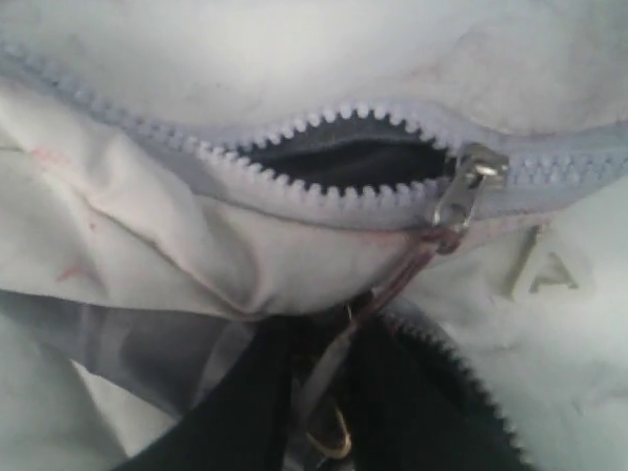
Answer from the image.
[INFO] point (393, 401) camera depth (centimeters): 8.2
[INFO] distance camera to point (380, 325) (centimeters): 11.0
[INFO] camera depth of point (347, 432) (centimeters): 10.9
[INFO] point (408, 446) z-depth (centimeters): 7.0
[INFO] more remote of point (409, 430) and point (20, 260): point (20, 260)
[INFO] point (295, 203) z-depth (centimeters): 11.1
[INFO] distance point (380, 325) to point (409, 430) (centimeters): 3.7
